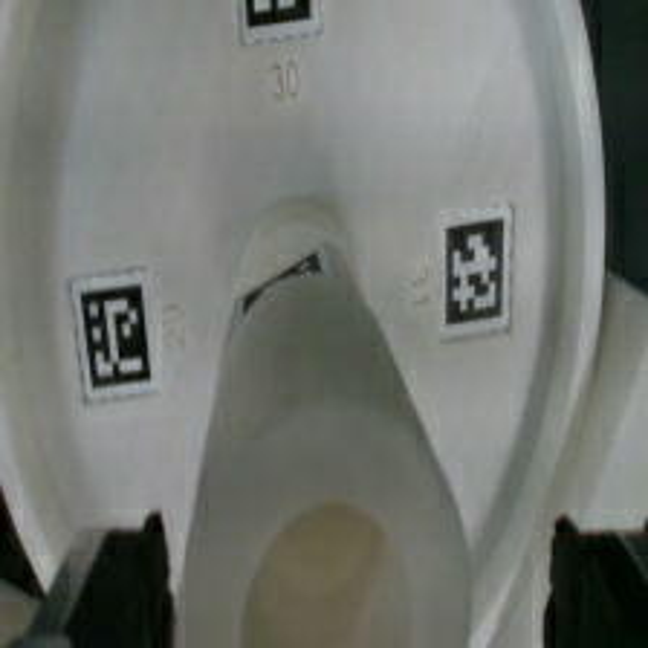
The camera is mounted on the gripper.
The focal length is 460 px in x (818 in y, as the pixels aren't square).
Check whether the distance from the camera to the surface at [412, 516] exceeds 3.7 inches. -> no
Check whether the distance from the camera to the surface at [308, 91] exceeds 10 inches. -> no
Check whether the distance from the camera to the surface at [62, 519] exceeds 20 inches. -> no
